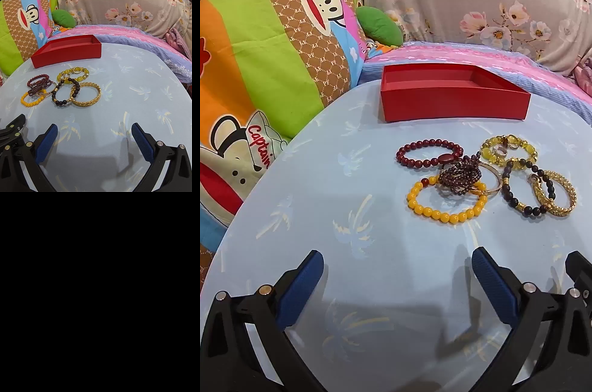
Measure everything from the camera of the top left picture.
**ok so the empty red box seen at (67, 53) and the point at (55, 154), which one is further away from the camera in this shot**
The empty red box seen at (67, 53) is further.

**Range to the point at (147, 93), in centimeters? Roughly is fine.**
It's 18 centimeters away.

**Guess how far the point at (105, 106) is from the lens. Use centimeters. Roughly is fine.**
The point at (105, 106) sits about 16 centimeters away.

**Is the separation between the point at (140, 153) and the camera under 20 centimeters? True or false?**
True

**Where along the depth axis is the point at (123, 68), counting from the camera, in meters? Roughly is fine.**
Approximately 0.24 meters.

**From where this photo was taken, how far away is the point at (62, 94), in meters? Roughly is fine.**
It's about 0.18 meters away.

